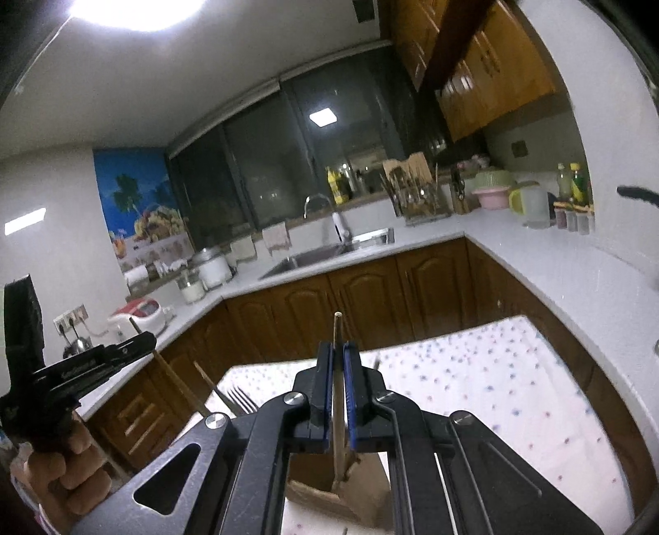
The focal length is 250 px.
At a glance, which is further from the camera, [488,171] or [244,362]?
[244,362]

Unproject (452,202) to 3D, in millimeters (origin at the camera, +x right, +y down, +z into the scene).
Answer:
(734, -502, 1413)

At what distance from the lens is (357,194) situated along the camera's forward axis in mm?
1673

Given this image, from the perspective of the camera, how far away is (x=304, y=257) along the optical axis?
1.71m

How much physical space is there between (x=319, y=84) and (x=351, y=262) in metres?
1.50

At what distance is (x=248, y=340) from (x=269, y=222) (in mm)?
985

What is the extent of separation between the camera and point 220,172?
194.0 centimetres

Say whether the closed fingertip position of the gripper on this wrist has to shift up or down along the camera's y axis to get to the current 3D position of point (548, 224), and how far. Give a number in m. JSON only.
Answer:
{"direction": "up", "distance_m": 0.261}

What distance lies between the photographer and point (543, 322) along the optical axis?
42.6cm

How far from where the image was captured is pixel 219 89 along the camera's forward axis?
1.38 metres

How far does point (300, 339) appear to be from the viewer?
146.7cm

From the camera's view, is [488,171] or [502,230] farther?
[488,171]

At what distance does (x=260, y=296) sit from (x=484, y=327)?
1200 millimetres

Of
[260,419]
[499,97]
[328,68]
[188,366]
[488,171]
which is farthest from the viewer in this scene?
[328,68]

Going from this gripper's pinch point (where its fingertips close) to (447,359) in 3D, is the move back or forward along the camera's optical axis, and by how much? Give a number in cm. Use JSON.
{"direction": "forward", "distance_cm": 30.8}

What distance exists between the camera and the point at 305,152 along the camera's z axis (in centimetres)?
174.2

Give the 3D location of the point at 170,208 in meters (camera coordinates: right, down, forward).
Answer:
(-1.513, -0.687, 1.911)

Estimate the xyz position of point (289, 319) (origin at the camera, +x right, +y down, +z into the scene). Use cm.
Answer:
(-26.0, 21.1, 142.6)

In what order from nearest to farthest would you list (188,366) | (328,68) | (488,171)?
(188,366), (488,171), (328,68)

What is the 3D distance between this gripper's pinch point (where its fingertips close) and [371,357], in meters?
0.43

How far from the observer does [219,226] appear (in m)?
2.11

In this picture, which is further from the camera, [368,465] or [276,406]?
[368,465]

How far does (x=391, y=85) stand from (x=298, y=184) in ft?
3.56

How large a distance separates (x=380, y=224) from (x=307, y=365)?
4.124 ft

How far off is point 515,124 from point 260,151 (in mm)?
1851

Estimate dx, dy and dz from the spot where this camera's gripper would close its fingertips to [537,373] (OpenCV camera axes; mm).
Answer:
(330, 112, 167)

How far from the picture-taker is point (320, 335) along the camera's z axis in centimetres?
142.2
